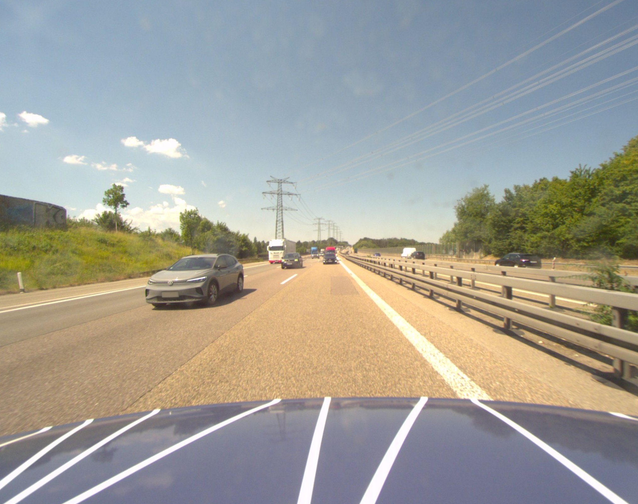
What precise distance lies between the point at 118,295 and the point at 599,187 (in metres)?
49.6

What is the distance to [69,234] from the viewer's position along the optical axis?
2599 centimetres

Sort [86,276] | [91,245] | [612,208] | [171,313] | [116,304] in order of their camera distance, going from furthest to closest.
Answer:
[612,208], [91,245], [86,276], [116,304], [171,313]

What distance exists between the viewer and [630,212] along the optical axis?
28071 mm

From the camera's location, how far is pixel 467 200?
5584 centimetres

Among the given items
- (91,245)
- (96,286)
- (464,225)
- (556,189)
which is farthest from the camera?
(464,225)

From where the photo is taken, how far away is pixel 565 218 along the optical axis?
34233 mm

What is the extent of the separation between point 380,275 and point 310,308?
10863mm

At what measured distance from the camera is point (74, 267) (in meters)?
21.9

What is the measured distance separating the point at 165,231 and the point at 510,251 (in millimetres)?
56396

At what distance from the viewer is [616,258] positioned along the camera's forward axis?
2884 cm

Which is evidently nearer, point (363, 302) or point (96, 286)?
point (363, 302)

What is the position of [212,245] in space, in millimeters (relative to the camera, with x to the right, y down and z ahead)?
(-20010, -1164, 54144)

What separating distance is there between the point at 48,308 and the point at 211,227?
4999 cm

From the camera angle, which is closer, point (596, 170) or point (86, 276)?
point (86, 276)

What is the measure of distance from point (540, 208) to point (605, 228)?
30.5ft

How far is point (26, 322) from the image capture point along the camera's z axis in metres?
8.01

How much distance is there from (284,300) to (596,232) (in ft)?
123

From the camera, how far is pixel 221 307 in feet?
30.2

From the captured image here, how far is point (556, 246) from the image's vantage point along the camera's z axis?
35.3 meters

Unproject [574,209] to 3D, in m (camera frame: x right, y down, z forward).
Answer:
(36.16, -5.99, 39.20)

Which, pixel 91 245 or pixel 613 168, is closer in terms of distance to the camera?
pixel 91 245

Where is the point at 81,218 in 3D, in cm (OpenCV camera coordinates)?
(-3147, -433, 3902)
